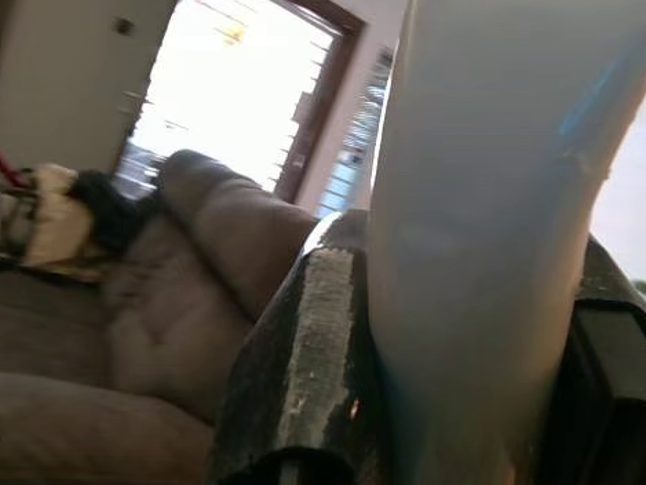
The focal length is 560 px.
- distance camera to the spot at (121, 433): 879 mm
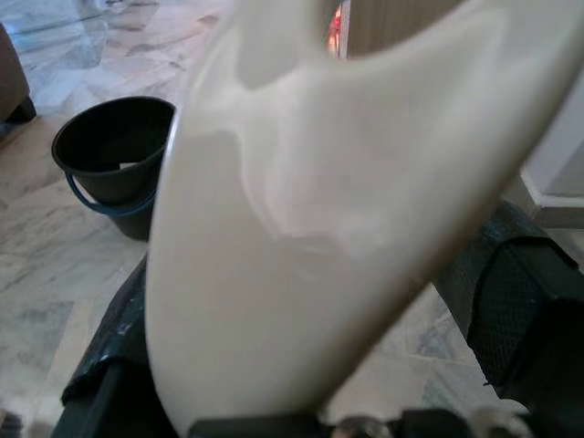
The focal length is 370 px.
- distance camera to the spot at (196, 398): 77 mm
